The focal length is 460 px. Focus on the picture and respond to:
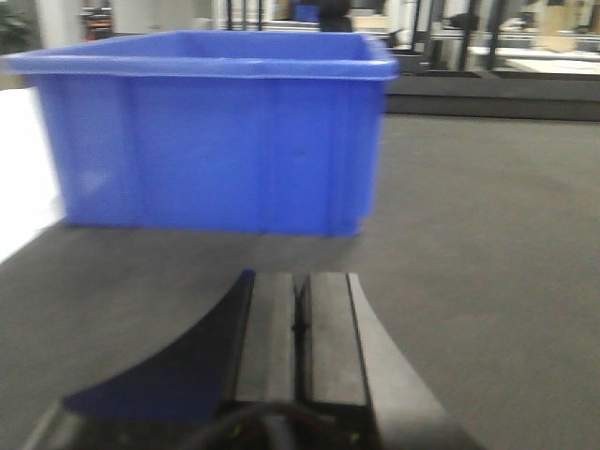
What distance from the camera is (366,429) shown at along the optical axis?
7.5 centimetres

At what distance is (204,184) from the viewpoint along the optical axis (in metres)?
0.450

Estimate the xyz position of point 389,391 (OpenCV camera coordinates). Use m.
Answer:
(0.017, 0.032, 0.079)

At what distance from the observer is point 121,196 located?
461 millimetres

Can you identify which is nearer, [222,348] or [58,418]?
[58,418]

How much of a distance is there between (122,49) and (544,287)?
0.517m

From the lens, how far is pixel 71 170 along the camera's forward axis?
0.452m

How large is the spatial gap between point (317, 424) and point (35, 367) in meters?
0.287

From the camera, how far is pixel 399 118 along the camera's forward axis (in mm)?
1009

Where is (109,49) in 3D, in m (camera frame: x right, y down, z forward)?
(-0.206, -0.179, 0.534)

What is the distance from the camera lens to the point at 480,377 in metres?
0.297

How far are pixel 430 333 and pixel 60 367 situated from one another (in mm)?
251

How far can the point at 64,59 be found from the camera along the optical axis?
1.283 ft

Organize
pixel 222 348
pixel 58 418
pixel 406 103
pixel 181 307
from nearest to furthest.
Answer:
pixel 58 418
pixel 222 348
pixel 181 307
pixel 406 103

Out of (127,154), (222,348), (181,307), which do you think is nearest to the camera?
(222,348)

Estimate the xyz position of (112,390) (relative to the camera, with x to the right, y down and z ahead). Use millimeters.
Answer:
(-27, 28, 70)

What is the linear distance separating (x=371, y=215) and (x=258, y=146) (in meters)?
0.168

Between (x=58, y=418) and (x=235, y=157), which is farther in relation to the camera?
(x=235, y=157)

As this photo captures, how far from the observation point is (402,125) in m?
0.948

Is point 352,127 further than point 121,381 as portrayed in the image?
Yes

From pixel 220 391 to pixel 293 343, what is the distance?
23 mm

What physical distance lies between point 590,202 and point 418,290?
33.2cm

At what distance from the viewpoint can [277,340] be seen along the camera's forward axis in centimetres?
9.3
